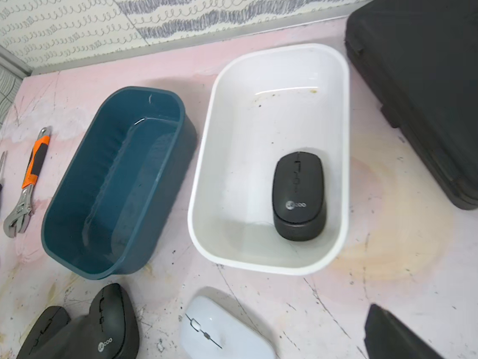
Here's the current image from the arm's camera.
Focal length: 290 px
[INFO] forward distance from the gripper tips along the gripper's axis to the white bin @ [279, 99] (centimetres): 33.1
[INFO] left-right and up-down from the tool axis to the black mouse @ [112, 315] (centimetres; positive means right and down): [-14.1, 21.5]
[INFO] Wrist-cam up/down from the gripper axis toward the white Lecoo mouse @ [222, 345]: down
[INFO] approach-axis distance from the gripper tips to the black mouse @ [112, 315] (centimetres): 16.8
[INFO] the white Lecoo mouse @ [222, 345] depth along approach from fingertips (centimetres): 11.9
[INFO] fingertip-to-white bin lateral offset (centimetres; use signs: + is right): 6.8
